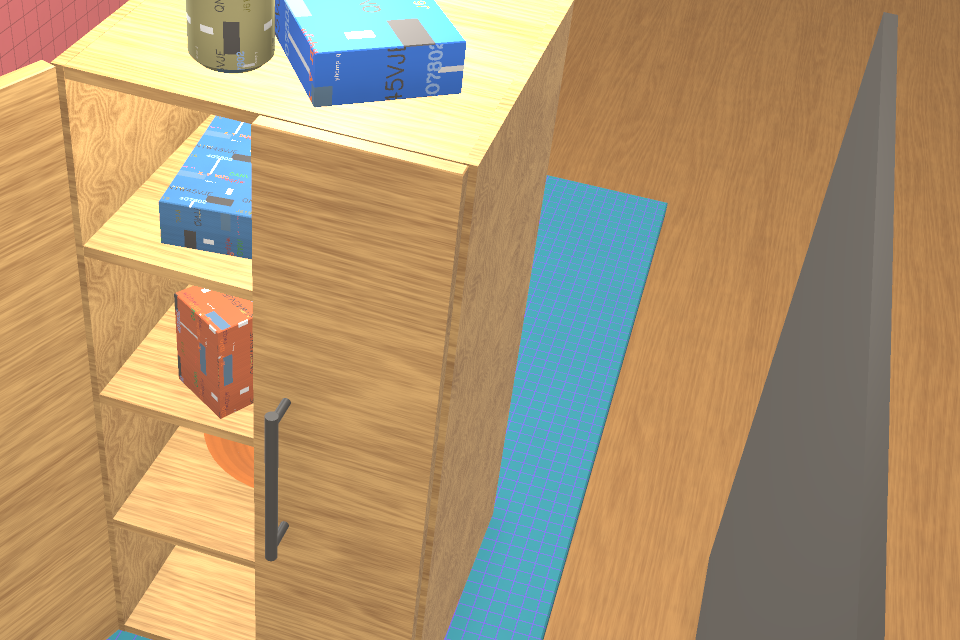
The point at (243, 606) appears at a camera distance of 1.35 m.
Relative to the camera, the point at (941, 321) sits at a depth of 3.23 m.
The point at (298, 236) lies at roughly 0.94 m from the camera.
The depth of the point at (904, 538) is 2.63 m.
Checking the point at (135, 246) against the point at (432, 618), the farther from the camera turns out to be the point at (432, 618).
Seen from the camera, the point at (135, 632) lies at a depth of 1.32 m.
